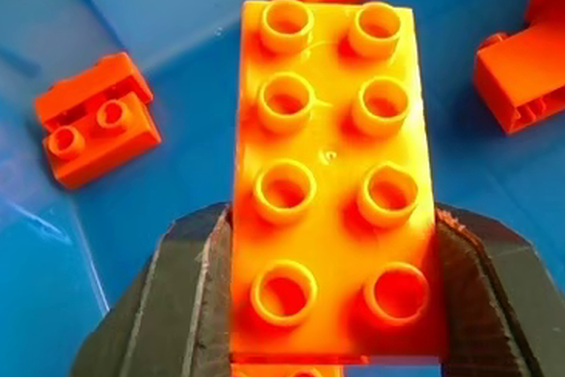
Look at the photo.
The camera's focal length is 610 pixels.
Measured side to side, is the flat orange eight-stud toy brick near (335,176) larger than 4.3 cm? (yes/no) no
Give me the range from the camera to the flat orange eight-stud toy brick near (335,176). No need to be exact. approximately 9 cm
